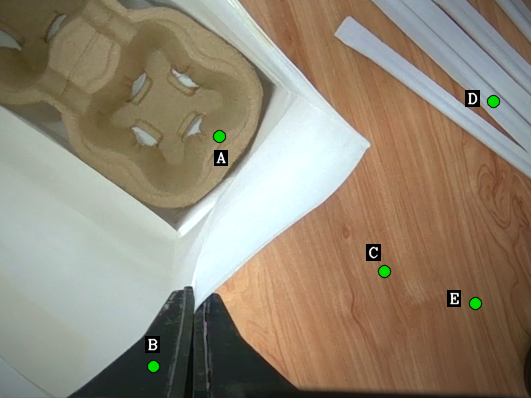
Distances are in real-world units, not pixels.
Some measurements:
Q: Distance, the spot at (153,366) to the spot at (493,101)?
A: ~13.6 inches
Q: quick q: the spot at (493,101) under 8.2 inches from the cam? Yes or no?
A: no
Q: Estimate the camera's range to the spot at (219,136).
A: ~13.7 inches
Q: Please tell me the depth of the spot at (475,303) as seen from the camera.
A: ~15.9 inches
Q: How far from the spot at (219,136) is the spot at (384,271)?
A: ~6.0 inches
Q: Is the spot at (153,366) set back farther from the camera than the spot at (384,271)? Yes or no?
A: no
